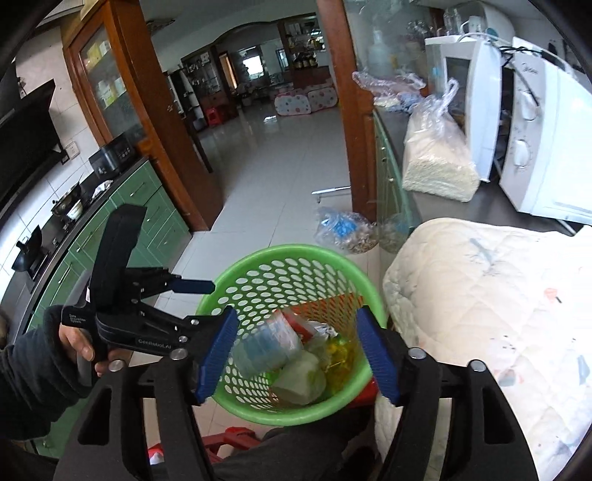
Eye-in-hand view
The estimated depth of the packet at (x=270, y=344) from the camera is 34.7 centimeters.
The picture puts the surface at (x=122, y=205) at a depth of 13.4 centimeters.
From the lens, the surface at (x=273, y=220) is about 157.0 centimeters away.
The picture puts the surface at (x=466, y=158) at a depth of 24.3 centimeters.
